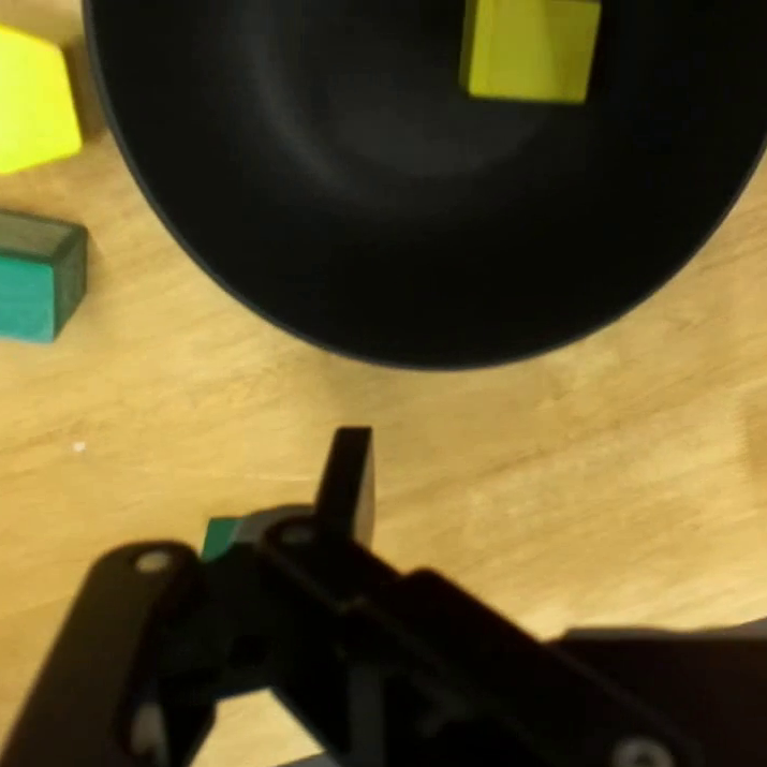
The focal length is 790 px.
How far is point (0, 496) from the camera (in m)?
0.31
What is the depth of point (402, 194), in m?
0.26
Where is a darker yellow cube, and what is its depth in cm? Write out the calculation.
Location: (537, 49)
Edge pixels: (462, 46), (593, 52)
Size in the image = sqrt((593 - 462)**2 + (52 - 46)**2) = 131 px
Actual size ~ 3.7 cm
Depth = focal length * actual size / size in the image = 790 * 3.7 / 131 = 22.3 cm
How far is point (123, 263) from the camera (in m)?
0.27
